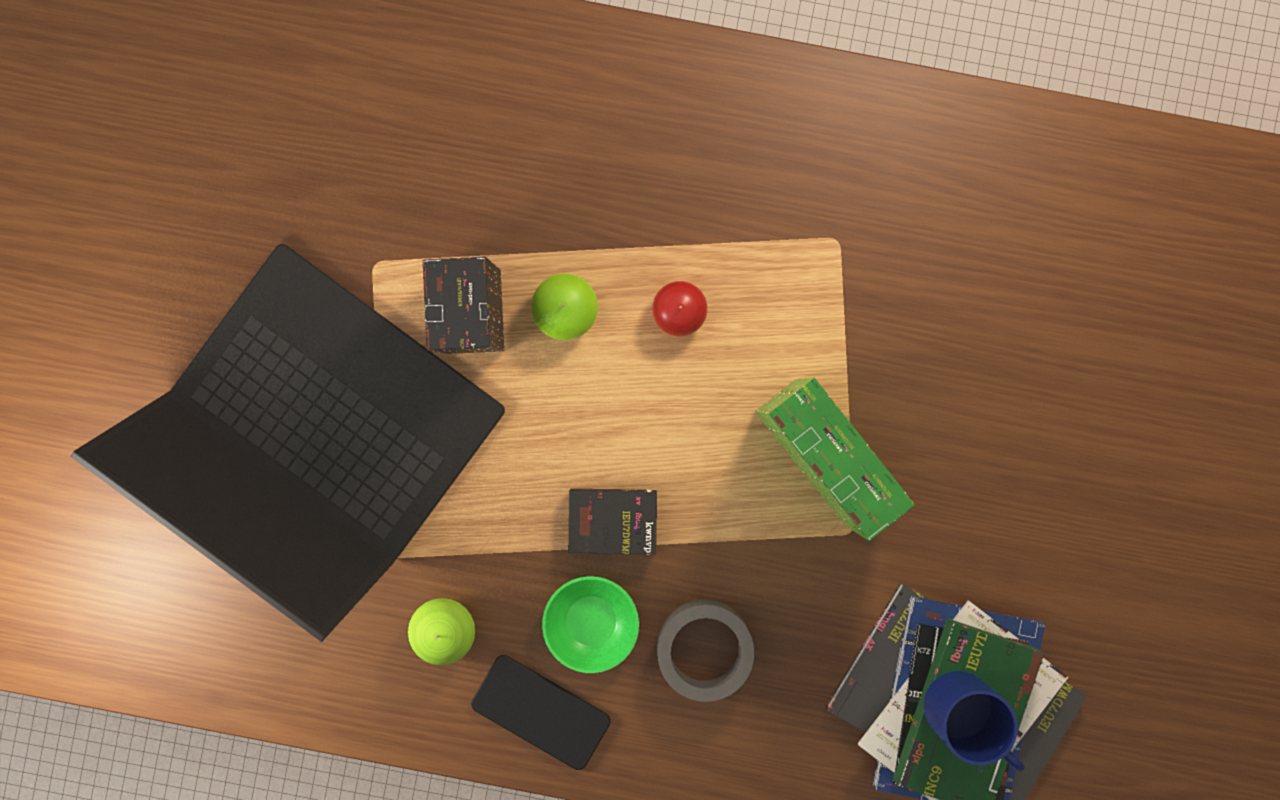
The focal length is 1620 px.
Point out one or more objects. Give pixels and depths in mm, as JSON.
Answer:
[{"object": "box", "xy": [612, 521], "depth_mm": 1757}, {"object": "laptop", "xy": [299, 443], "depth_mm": 1776}]

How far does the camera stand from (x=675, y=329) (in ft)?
5.713

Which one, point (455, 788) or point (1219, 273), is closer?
point (1219, 273)

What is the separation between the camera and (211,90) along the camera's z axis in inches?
70.38

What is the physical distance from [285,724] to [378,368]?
40.8cm

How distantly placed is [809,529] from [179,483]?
67.4cm

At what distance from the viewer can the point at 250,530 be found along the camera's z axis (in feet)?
5.469

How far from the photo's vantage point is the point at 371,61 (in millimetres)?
1787

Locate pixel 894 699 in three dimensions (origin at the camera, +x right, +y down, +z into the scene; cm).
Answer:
(27.3, 32.1, 173.7)

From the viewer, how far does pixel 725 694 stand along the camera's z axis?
1.742 metres

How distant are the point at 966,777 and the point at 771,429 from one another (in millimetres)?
417

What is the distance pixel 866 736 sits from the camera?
1.737 metres

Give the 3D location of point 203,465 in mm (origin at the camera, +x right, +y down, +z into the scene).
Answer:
(-460, 69, 1707)

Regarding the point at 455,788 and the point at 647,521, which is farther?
the point at 455,788

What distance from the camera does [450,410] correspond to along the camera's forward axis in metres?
1.776

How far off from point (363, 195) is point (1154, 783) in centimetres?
108.9

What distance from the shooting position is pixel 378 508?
1.776 metres
